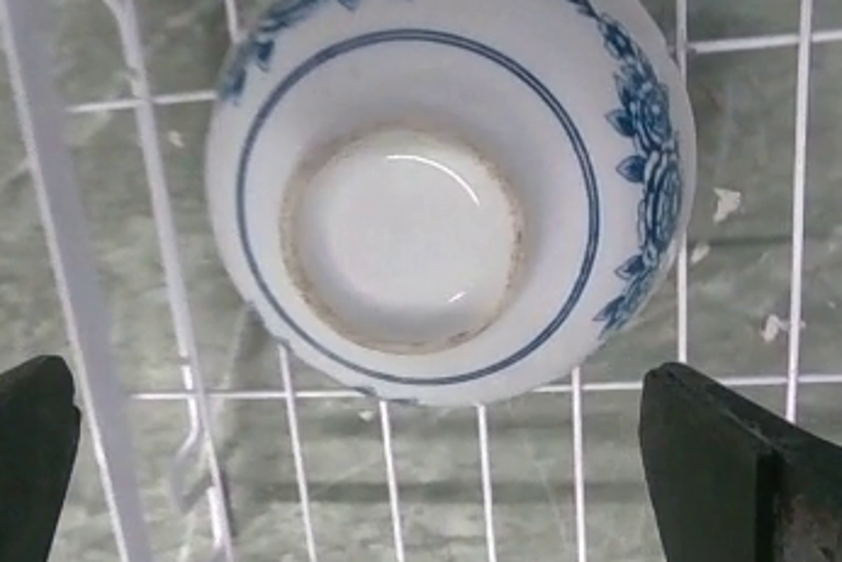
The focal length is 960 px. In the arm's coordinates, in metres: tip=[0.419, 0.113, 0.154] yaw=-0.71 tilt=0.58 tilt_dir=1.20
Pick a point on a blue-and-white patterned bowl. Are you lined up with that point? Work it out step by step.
Blue-and-white patterned bowl: pixel (453, 137)
Spot straight below the gripper: (422, 284)
Offset right in the image ≈ 0.006 m
Offset up in the image ≈ 0.029 m
Image right, in the arm's axes = (cos(yaw), sin(yaw)) = (cos(-0.71), sin(-0.71)) = (0.758, -0.652)
Image up, in the arm's axes = (-sin(yaw), cos(yaw)) = (0.652, 0.758)
Move = offset right × image right + offset up × image up = 0.006 × (0.758, -0.652) + 0.029 × (0.652, 0.758) = (0.023, 0.018) m
New position = tip + move = (0.419, 0.113) + (0.023, 0.018) = (0.442, 0.131) m
Distance to move = √(0.023² + 0.018²) = 0.029 m
Lined up (within 0.02 m)? 0.029 ≥ 0.02, so no
